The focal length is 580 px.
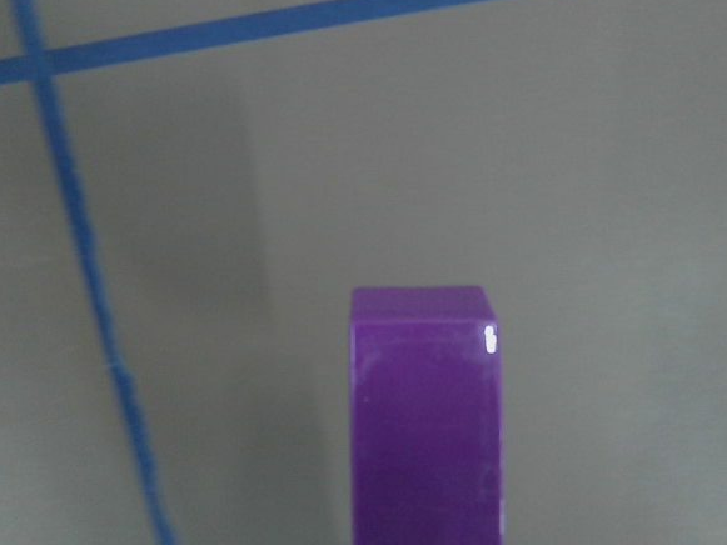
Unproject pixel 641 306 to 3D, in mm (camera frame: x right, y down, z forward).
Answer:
(130, 16, 269)

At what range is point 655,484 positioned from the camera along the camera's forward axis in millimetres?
297

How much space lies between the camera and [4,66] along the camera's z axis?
0.795ft

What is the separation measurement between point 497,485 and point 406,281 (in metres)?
0.154

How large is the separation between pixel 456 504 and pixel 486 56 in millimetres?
186

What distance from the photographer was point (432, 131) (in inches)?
9.82

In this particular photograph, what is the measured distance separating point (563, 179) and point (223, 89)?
152 millimetres

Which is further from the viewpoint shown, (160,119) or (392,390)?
(160,119)

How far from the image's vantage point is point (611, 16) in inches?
9.28

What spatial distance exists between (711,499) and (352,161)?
0.834 feet

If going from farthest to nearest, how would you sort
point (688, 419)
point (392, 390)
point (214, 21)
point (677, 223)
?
point (688, 419) → point (677, 223) → point (214, 21) → point (392, 390)

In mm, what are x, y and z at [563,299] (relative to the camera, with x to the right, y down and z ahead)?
(94, 13, 270)

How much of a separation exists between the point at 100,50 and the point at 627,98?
0.221 metres

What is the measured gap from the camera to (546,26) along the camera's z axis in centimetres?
23.7

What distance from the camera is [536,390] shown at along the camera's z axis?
0.926ft

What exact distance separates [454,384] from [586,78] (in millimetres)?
180

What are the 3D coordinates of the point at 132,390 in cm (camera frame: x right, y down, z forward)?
(-10.9, 5.6, 27.8)

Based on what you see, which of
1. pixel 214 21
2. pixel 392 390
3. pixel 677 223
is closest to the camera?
pixel 392 390

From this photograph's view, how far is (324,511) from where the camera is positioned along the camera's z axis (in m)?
0.300

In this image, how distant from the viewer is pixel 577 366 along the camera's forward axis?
278mm

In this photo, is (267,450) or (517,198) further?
(267,450)

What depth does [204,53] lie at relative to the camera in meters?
0.241

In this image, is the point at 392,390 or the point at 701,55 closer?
the point at 392,390
